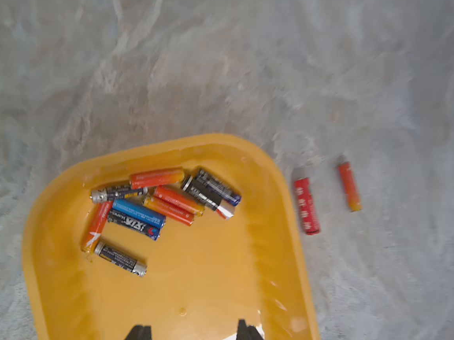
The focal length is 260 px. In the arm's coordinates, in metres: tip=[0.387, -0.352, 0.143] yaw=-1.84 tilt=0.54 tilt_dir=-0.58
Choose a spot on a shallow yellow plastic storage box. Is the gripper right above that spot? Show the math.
Shallow yellow plastic storage box: pixel (225, 269)
Where the gripper would land: (170, 254)
Offset right in the image ≈ 0.046 m
Offset up in the image ≈ -0.013 m
Image right, in the arm's axes = (cos(yaw), sin(yaw)) = (cos(-1.84), sin(-1.84)) = (-0.266, -0.964)
Image up, in the arm's axes = (-sin(yaw), cos(yaw)) = (0.964, -0.266)
Move = offset right × image right + offset up × image up = 0.046 × (-0.266, -0.964) + (-0.013) × (0.964, -0.266) = (-0.025, -0.041) m
Goal = tip + move = (0.387, -0.352) + (-0.025, -0.041) = (0.362, -0.393) m
Distance to move = √((-0.025)² + (-0.041)²) = 0.048 m
Lined up (within 0.02 m)? 0.048 ≥ 0.02, so no
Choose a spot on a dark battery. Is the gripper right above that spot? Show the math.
Dark battery: pixel (117, 217)
Where the gripper would land: (170, 254)
Offset right in the image ≈ -0.041 m
Offset up in the image ≈ 0.029 m
Image right, in the arm's axes = (cos(yaw), sin(yaw)) = (cos(-1.84), sin(-1.84)) = (-0.266, -0.964)
Image up, in the arm's axes = (-sin(yaw), cos(yaw)) = (0.964, -0.266)
Move = offset right × image right + offset up × image up = -0.041 × (-0.266, -0.964) + 0.029 × (0.964, -0.266) = (0.039, 0.032) m
Goal = tip + move = (0.387, -0.352) + (0.039, 0.032) = (0.426, -0.320) m
Distance to move = √(0.039² + 0.032²) = 0.050 m
Lined up (within 0.02 m)? 0.050 ≥ 0.02, so no
